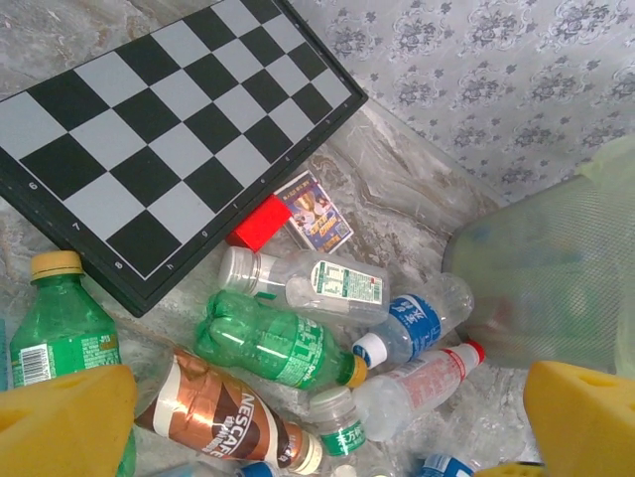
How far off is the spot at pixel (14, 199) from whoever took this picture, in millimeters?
about 268 mm

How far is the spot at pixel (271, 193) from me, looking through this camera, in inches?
about 15.2 in

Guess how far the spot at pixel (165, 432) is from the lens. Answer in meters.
about 0.265 m

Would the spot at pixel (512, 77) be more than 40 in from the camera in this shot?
no

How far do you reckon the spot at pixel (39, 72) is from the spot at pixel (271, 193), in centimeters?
about 22.4 cm

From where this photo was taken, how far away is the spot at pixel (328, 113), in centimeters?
about 44.0 cm

